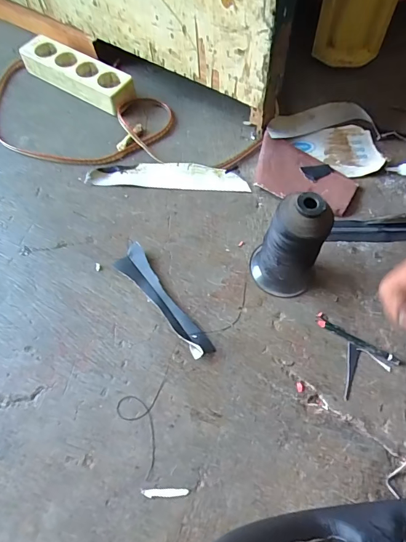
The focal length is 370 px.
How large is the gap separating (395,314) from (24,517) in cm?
38.1

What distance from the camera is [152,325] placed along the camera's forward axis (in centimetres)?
43.2

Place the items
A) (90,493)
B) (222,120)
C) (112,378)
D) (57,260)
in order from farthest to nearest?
(222,120), (57,260), (112,378), (90,493)

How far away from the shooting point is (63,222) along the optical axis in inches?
19.63

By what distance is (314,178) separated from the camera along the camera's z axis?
518 millimetres

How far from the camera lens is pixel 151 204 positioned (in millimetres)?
509

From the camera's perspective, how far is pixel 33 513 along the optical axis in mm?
351

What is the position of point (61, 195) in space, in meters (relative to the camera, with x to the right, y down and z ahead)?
(-0.198, -0.106, 0.517)

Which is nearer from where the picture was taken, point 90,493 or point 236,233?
point 90,493

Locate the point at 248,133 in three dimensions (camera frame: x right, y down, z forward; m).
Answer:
(0.070, -0.212, 0.567)

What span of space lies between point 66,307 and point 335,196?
0.385 metres

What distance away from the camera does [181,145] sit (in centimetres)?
54.8

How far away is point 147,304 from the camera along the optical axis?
443 mm

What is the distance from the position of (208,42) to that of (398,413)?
49.6 cm

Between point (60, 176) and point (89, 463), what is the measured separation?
1.244 feet

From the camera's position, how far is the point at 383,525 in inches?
12.30

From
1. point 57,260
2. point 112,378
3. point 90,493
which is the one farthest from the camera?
point 57,260

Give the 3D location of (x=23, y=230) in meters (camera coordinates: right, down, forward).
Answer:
(-0.240, -0.054, 0.490)

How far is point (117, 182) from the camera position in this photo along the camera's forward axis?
20.68 inches

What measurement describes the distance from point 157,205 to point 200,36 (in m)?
0.221

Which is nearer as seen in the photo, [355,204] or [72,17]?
[355,204]

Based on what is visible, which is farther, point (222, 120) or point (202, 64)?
point (222, 120)

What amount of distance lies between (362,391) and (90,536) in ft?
1.014
